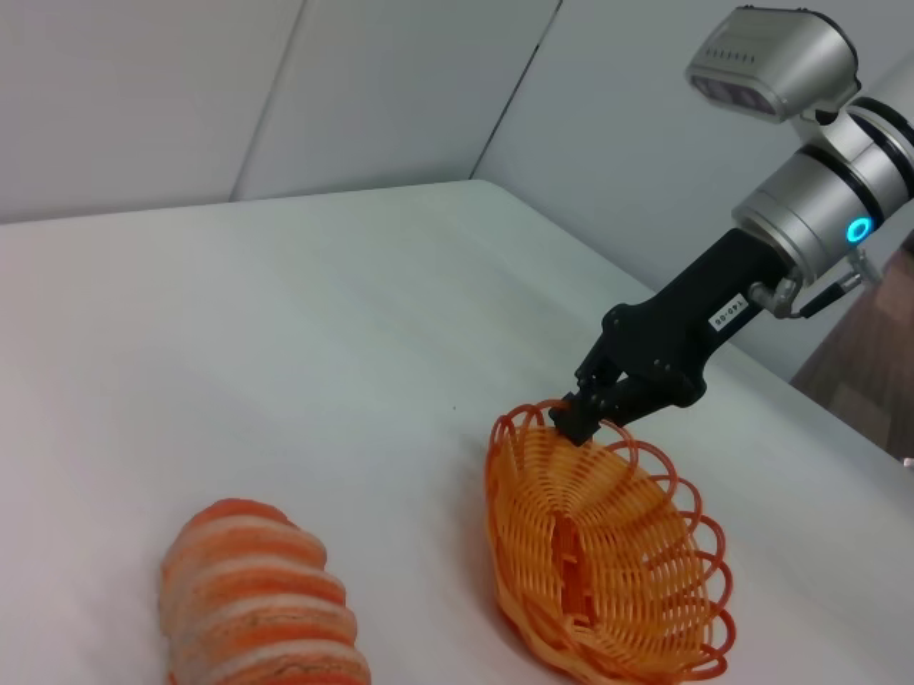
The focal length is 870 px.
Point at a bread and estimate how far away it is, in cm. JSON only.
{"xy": [257, 601], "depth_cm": 28.8}
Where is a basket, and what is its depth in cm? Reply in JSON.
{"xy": [601, 570], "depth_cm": 42.0}
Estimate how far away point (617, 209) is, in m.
0.85
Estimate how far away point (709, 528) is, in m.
0.53
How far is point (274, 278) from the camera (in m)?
0.54
